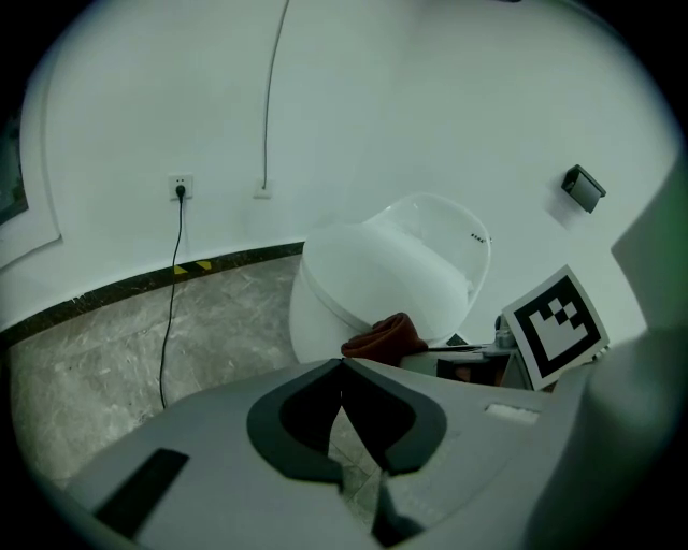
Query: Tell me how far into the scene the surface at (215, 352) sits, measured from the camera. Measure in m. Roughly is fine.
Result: Around 0.43 m.
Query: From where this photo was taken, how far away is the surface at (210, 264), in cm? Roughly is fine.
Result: Its depth is about 63 cm.
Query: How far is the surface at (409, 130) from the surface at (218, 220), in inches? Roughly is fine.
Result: I'd say 41 in.
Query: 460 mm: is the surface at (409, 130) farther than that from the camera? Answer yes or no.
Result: yes
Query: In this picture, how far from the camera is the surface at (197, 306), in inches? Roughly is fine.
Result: It's 20 in away.
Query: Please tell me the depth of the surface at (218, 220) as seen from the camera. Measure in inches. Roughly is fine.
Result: About 23 in.
